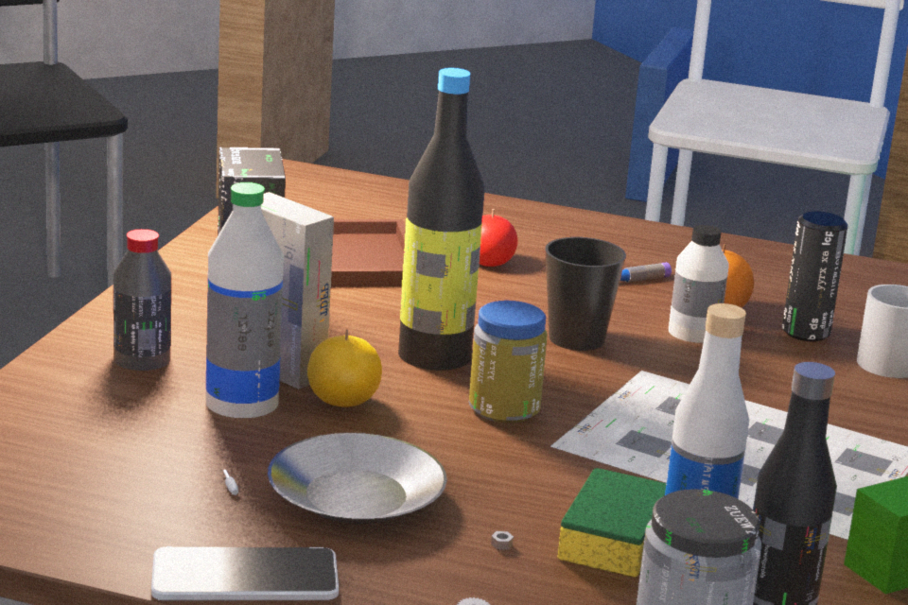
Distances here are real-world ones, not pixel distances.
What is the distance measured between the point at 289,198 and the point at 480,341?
0.627 m

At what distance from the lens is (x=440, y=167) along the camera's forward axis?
181.9cm

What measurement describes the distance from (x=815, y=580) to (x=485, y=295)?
72.5cm

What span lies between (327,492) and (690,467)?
32.8cm

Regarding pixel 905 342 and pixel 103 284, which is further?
pixel 103 284

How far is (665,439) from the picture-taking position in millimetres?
1782

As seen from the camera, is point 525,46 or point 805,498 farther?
point 525,46

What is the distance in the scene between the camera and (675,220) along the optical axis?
4056mm

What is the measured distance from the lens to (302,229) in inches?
69.46

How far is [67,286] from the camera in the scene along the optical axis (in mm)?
3865

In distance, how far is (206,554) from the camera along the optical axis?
151.6cm

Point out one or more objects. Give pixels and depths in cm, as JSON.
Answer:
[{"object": "plate", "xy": [357, 476], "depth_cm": 166.3}, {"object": "bottle", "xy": [142, 305], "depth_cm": 181.6}]

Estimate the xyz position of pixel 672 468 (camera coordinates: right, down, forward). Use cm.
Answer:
(17.9, 13.6, 152.7)

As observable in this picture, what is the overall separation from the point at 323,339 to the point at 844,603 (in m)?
0.580

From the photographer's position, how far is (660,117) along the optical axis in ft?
12.062

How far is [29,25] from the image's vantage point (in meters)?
5.091

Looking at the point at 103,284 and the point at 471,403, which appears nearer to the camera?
the point at 471,403

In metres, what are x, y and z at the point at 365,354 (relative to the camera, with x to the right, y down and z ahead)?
(-0.084, 0.050, 1.773)
